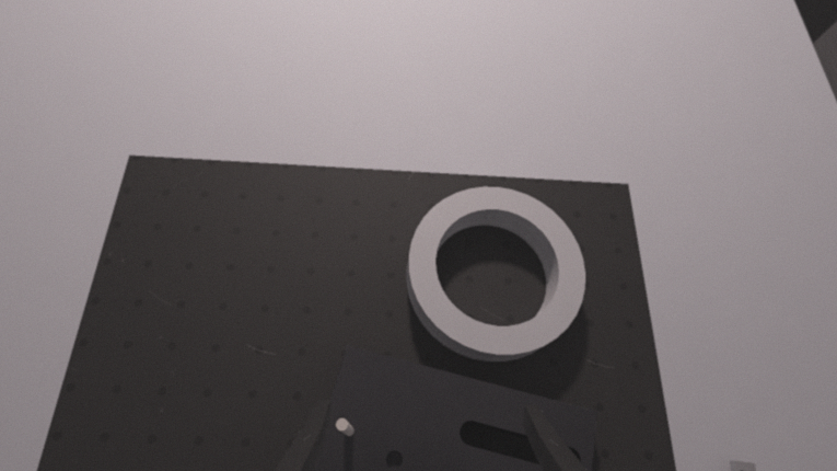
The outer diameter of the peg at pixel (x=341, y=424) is 5mm.
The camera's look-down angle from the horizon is 66 deg.
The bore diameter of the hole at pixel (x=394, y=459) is 9mm.
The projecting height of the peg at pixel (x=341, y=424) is 66mm.
